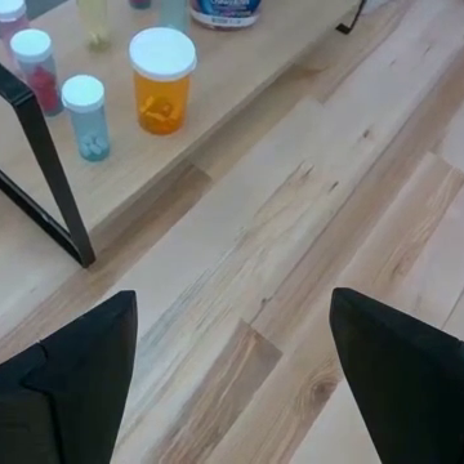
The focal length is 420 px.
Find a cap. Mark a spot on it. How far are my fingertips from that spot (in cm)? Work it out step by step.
Where the fingertips would meet: at (234, 309), depth ≈ 11.0 cm
Cap: at (161, 47), depth ≈ 28.5 cm
Ahead = object depth − fingertip depth = 28.5 − 11.0 = 17.5 cm
Right of the fingertips ≈ -3.4 cm
Down from the fingertips ≈ -14.9 cm
Total distance = √(ahead² + right² + down²) = √(17.5² + (-3.4)² + (-14.9)²) = 23.2 cm
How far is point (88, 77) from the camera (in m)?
0.27
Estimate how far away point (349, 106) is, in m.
0.43
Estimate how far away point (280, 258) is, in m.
0.35
